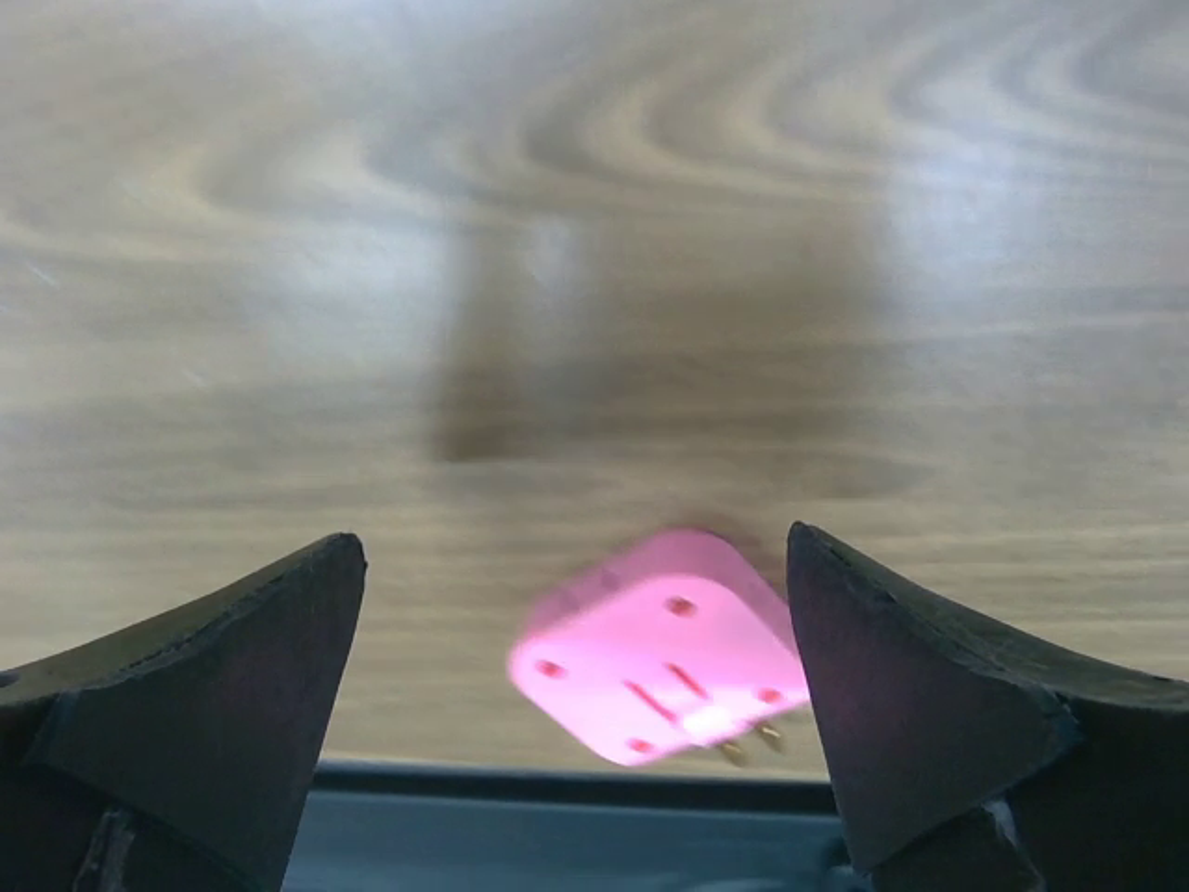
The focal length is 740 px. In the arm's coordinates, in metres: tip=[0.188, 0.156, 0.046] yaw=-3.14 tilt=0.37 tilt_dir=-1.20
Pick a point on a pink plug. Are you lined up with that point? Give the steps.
Pink plug: pixel (662, 651)
Going straight down, the gripper lands at: (590, 480)
Gap right in the image: about 0.019 m
Gap up in the image: about -0.038 m
Image right, in the arm's axes = (cos(yaw), sin(yaw)) = (cos(-3.14), sin(-3.14)) = (-1.000, -0.002)
Image up, in the arm's axes = (-sin(yaw), cos(yaw)) = (0.002, -1.000)
Move = gap right * image right + gap up * image up = 0.019 * (-1.000, -0.002) + (-0.038) * (0.002, -1.000) = (-0.019, 0.038) m
New position = tip + move = (0.188, 0.156) + (-0.019, 0.038) = (0.169, 0.194) m
Distance to move = sqrt((-0.019)^2 + 0.038^2) = 0.042 m
Lined up (within 0.02 m)? 0.042 >= 0.02, so no
